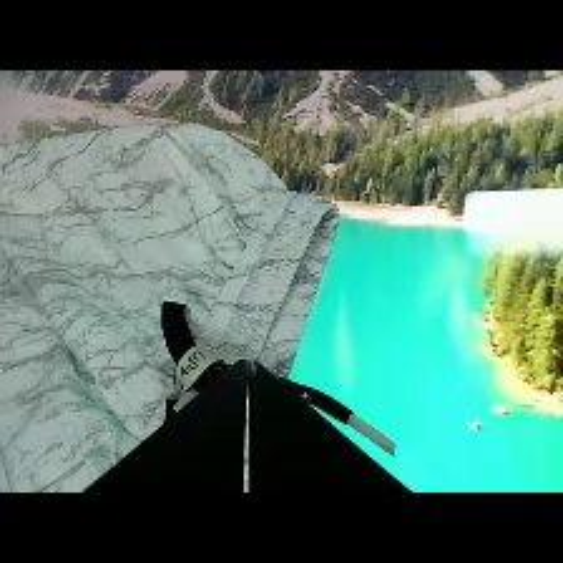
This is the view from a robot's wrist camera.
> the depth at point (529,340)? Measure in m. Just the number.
0.358
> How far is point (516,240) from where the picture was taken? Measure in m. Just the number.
0.378
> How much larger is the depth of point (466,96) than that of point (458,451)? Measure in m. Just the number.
0.055
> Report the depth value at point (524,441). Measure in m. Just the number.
0.347
